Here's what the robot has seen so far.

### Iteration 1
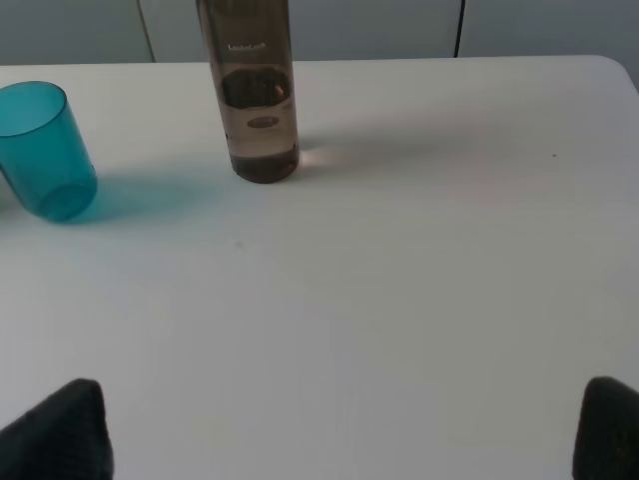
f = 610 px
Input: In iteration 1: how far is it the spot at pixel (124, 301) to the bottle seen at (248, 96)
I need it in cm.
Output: 17.9 centimeters

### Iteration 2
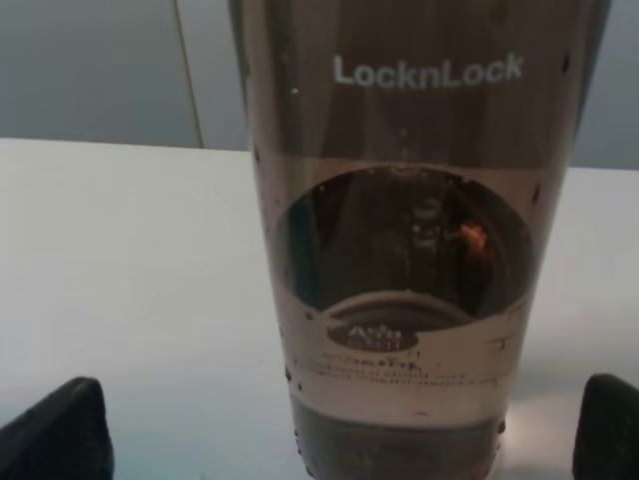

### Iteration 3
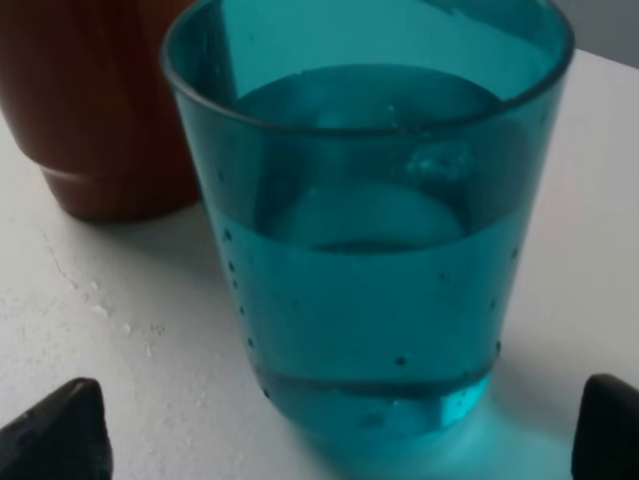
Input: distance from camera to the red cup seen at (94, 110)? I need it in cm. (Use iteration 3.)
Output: 19.1 centimeters
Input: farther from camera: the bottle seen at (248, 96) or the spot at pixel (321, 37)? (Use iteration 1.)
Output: the spot at pixel (321, 37)
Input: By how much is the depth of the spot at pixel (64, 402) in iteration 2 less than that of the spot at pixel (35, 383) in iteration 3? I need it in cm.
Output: 7.0 centimeters
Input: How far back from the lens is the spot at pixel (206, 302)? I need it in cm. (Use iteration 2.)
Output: 26.2 centimeters
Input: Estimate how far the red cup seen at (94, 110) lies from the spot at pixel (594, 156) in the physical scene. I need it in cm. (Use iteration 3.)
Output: 19.0 centimeters
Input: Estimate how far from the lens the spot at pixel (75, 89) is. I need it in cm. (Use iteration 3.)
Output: 18.5 centimeters
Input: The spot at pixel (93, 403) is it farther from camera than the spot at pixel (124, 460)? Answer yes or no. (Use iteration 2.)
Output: no
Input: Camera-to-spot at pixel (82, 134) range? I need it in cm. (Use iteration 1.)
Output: 57.4 centimeters
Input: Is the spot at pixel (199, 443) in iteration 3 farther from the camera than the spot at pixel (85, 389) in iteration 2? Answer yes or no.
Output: yes
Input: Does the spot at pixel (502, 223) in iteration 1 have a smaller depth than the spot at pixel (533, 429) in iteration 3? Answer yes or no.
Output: no
